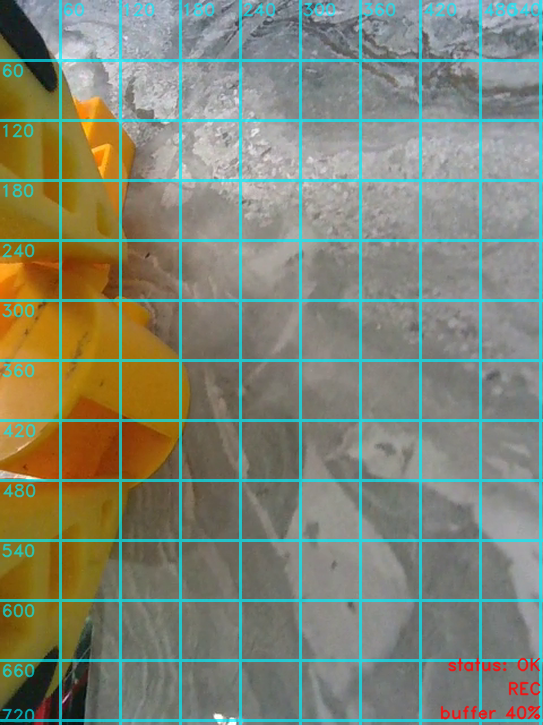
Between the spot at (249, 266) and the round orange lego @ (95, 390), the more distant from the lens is the spot at (249, 266).
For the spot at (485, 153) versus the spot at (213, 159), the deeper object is the spot at (213, 159).
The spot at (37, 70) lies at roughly 0.06 m from the camera.
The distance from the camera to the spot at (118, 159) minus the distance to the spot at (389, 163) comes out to 0.03 m.
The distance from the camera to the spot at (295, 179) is 0.12 m.
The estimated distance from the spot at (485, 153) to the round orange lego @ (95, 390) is 0.10 m.
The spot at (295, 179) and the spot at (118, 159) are 0.06 m apart.
